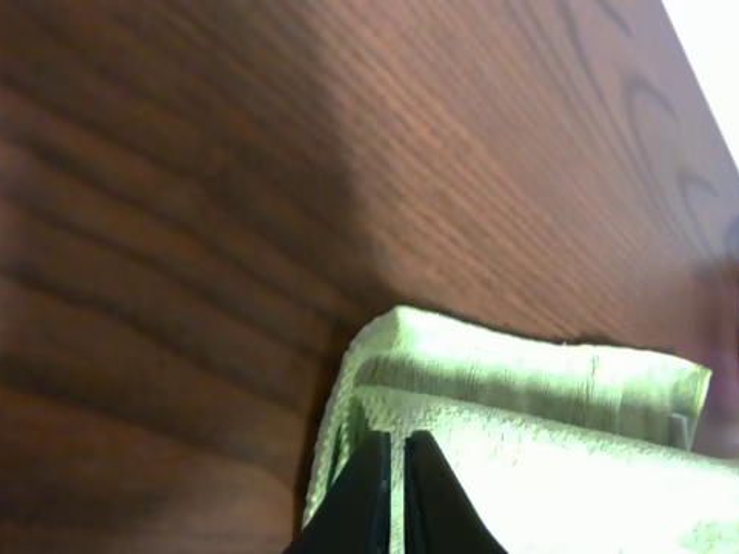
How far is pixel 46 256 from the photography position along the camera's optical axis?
3.64 inches

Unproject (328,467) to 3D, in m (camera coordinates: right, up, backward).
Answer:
(-0.010, -0.048, -0.126)

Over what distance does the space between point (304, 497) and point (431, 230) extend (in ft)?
0.29

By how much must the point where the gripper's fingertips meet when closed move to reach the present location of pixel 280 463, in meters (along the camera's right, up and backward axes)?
(-0.025, -0.012, -0.028)

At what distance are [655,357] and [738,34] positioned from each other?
282mm

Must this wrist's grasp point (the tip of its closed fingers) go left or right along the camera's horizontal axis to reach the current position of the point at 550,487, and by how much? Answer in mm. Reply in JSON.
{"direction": "right", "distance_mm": 58}

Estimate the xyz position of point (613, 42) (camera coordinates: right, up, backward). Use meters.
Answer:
(0.138, 0.133, -0.274)

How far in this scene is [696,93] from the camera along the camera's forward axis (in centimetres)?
38.5

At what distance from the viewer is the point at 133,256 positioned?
0.336ft

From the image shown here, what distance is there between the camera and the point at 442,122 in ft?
0.56

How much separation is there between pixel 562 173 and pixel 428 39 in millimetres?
99

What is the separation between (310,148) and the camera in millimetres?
132

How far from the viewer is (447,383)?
15.8 cm

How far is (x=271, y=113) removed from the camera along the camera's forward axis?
0.410 feet

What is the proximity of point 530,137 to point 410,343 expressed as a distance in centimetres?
11.4

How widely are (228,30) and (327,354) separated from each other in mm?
83

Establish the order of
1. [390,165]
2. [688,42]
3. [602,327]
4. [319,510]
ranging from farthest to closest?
1. [688,42]
2. [602,327]
3. [390,165]
4. [319,510]

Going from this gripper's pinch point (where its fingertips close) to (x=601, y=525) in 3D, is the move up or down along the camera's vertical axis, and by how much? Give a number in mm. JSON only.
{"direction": "down", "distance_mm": 68}

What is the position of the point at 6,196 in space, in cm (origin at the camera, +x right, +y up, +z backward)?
(-6.3, 1.4, -8.9)

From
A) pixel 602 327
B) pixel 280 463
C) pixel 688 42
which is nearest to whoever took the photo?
pixel 280 463

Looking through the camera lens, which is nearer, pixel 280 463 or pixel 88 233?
pixel 88 233

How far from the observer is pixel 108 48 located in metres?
0.10

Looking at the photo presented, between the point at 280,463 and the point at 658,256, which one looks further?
the point at 658,256

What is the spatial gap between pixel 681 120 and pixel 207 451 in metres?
0.39

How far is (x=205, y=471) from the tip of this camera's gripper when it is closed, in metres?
0.04

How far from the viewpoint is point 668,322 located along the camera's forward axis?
324mm

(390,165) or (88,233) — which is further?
(390,165)
